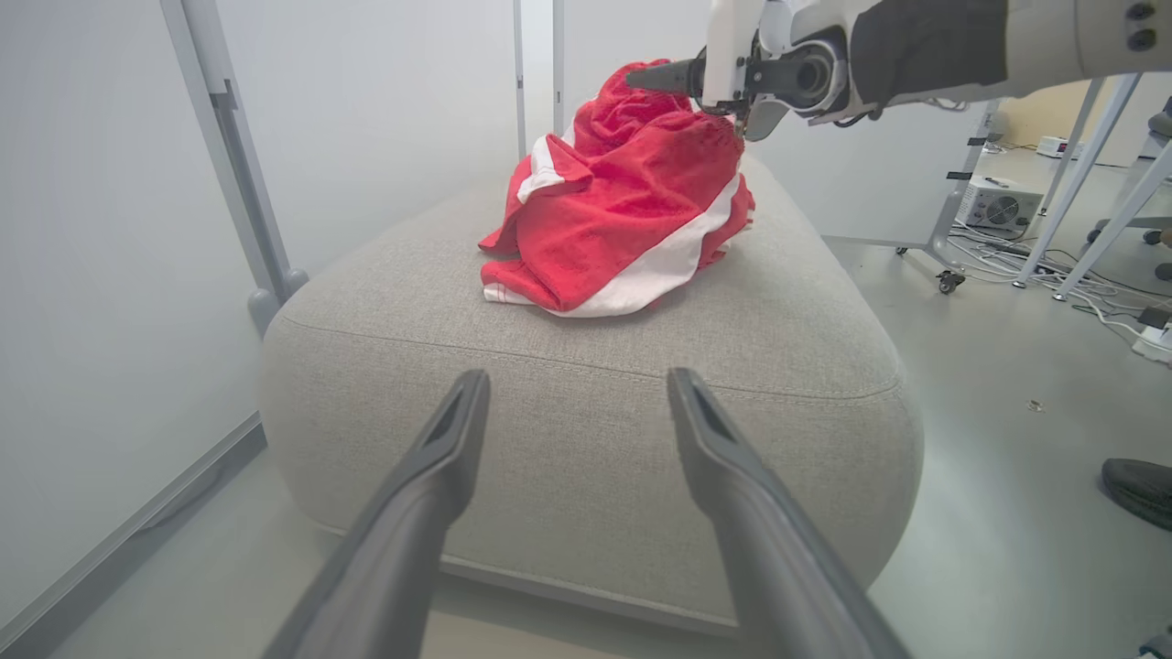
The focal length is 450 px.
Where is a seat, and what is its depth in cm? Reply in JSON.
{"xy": [806, 329], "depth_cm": 33.0}
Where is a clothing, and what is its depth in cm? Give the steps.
Position in the image: (622, 210)
Opposite edges: (543, 136), (676, 287)
Apparent size = sqrt((676 - 543)^2 + (287 - 136)^2) = 201 px
True size: about 16.0 cm
Distance from the camera = focal length * true size / apparent size = 450 * 16.0 / 201 = 35.8 cm
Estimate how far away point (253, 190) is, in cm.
60.6
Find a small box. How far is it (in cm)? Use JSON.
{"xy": [997, 202], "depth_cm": 185.9}
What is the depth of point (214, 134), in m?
0.540
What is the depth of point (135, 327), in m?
0.480
